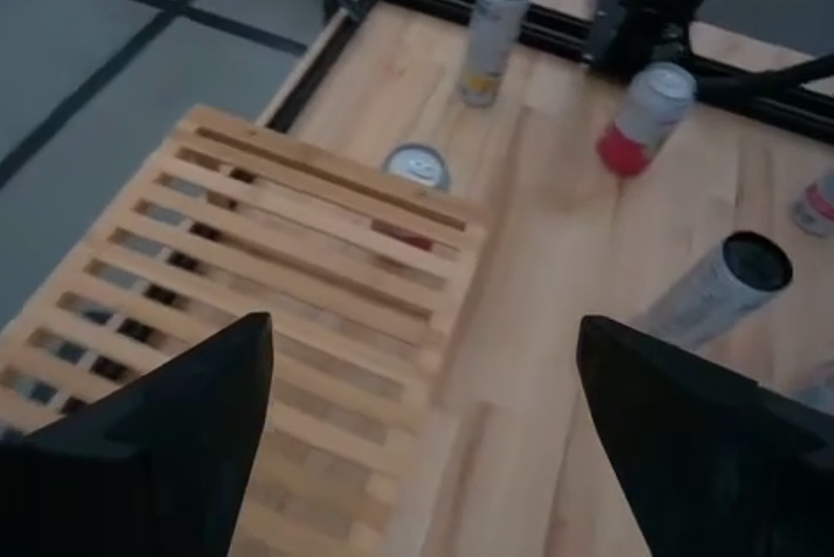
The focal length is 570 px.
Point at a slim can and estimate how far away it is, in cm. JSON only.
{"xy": [658, 103], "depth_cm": 58.9}
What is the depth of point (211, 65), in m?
1.95
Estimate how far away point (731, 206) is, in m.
0.67
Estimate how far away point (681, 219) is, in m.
0.66
